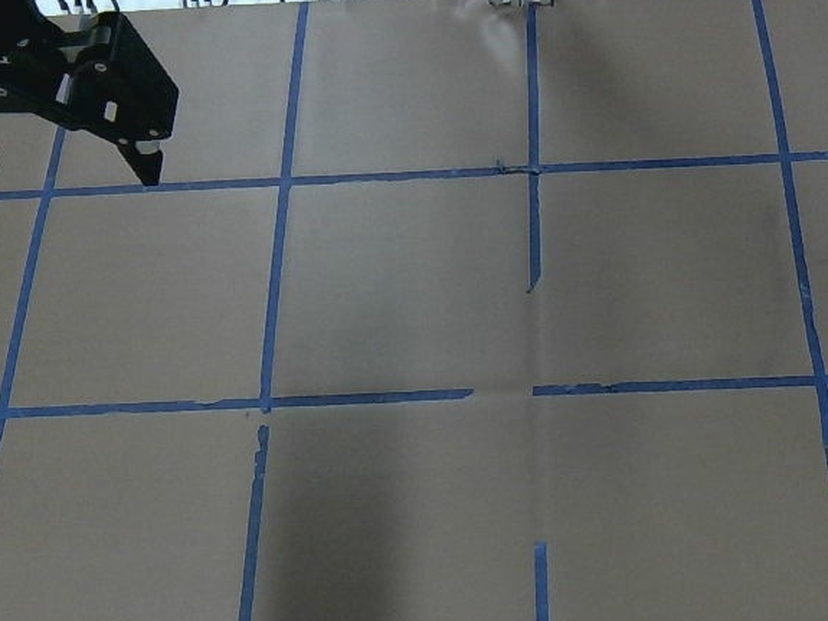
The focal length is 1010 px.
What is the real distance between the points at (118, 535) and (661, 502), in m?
0.46
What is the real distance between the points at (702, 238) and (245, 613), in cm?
52.5
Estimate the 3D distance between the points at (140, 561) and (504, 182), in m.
0.48
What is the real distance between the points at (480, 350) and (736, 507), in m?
0.26
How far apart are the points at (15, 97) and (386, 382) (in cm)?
47.4
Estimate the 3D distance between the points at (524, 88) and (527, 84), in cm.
0.6
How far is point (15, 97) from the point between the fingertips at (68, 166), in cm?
8.8
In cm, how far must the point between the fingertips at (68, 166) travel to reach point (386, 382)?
39.5
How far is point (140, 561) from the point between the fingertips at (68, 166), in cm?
40.2
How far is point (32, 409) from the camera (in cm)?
90.2
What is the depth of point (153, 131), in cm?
48.4
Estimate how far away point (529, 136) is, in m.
1.00
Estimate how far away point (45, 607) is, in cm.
82.9
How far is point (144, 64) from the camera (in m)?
0.46
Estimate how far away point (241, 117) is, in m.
1.03
